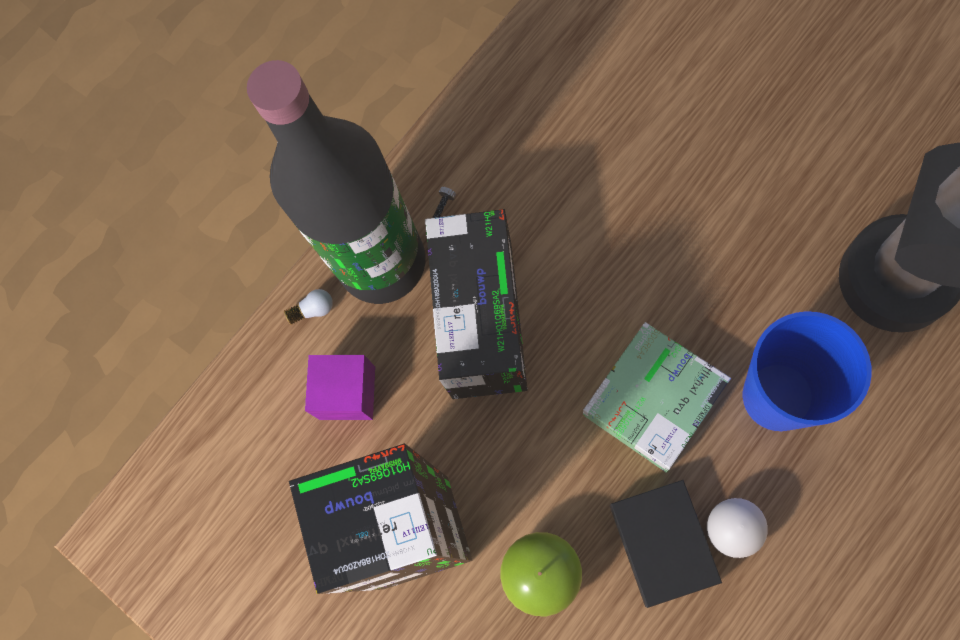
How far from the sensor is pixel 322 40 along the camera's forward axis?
1.810m

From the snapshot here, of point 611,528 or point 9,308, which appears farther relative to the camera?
point 9,308

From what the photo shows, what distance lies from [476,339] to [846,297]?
297 mm

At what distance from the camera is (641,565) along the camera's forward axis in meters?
0.704

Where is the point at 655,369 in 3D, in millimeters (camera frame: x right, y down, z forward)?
(134, 38, 737)

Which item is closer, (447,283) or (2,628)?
(447,283)

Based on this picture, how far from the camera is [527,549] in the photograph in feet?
2.267

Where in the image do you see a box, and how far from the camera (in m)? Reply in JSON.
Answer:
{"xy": [656, 396], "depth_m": 0.732}

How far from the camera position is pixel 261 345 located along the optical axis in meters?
0.802

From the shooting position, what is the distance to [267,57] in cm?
181.2

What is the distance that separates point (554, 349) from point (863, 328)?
0.797 ft

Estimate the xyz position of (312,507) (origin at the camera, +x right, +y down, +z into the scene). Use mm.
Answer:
(-97, 109, 560)

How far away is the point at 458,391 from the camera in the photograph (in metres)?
0.745

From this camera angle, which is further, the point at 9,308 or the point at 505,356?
the point at 9,308

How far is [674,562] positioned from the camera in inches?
27.67

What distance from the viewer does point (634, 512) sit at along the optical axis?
28.13 inches

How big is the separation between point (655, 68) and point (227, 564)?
1.783ft

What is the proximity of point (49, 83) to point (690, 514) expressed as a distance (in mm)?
1609
